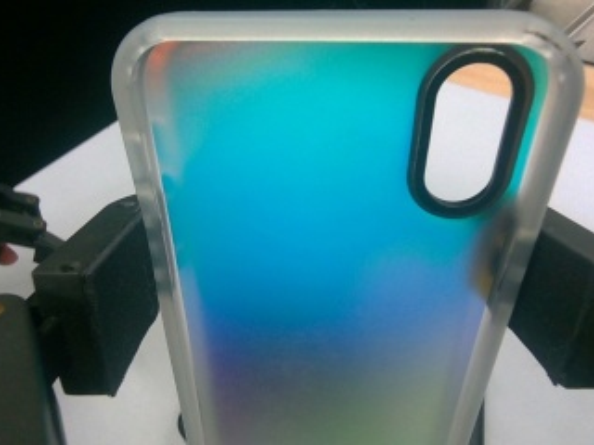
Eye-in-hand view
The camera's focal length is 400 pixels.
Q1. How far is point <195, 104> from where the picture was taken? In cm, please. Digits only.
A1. 6.8

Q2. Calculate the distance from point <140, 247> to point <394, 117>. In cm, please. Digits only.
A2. 5.4

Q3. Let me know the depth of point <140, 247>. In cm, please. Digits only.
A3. 8.0

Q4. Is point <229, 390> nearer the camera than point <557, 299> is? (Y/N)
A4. N

